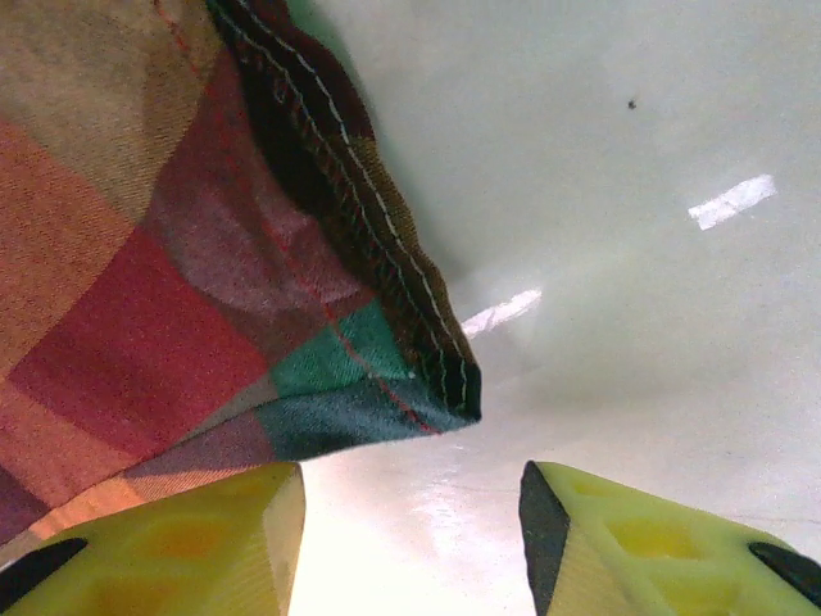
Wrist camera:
Align with the plaid cloth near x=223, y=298: left or right? Tell me briefly.
Answer:
Hmm, left.
Robot self-check: advance 30 mm in gripper direction; still short of the plaid cloth?
Answer:
no
Up or down, and how much, to bring the fingers in line with the plaid cloth in the wrist camera picture? Answer in a sentence.
Answer:
Offset is 32 mm up.
